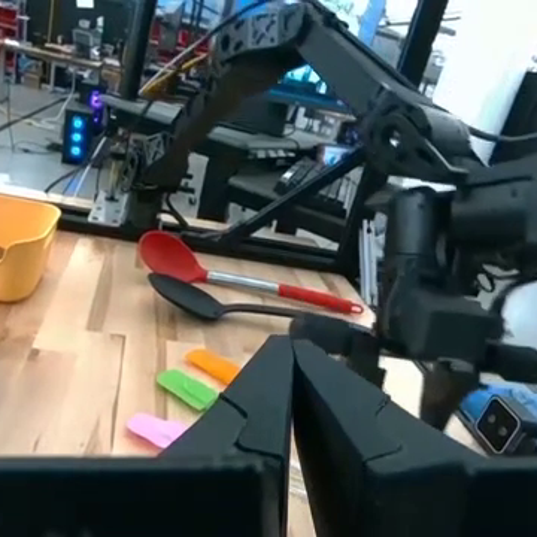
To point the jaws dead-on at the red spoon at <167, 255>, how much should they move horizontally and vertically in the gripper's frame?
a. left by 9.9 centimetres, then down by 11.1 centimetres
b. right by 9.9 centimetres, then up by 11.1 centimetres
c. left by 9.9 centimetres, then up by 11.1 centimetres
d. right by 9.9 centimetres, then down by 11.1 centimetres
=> a. left by 9.9 centimetres, then down by 11.1 centimetres
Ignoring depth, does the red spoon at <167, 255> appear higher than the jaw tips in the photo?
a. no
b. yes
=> b. yes
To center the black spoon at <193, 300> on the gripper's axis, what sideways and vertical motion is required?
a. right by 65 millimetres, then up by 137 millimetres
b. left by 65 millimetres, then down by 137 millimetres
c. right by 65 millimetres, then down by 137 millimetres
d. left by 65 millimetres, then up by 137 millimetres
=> b. left by 65 millimetres, then down by 137 millimetres
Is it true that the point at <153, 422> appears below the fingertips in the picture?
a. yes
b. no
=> a. yes
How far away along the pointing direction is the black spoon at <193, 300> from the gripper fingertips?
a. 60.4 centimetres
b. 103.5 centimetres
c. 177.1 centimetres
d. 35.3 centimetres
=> d. 35.3 centimetres
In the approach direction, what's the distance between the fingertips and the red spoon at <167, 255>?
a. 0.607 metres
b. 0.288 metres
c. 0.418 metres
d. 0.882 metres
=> c. 0.418 metres
